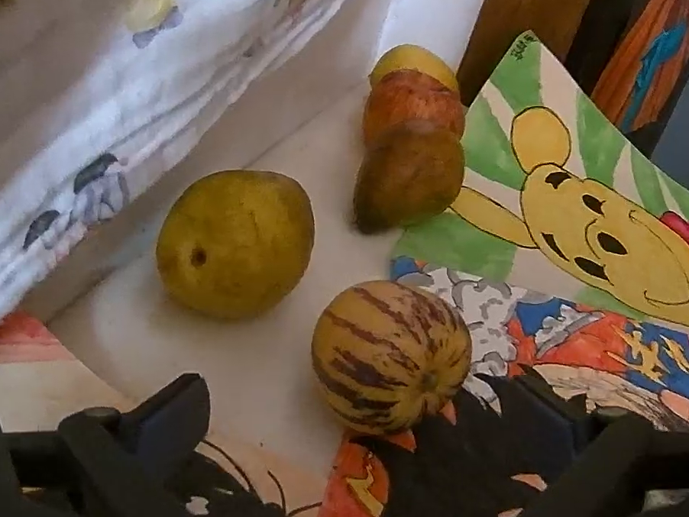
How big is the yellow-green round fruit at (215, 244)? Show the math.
Physical size ≈ 5.7 cm
Edges: (156, 244), (312, 244)
Apparent size = 312 − 156 = 156 px
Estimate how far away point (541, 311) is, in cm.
25.9
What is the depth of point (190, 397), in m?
0.13
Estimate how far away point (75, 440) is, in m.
0.08
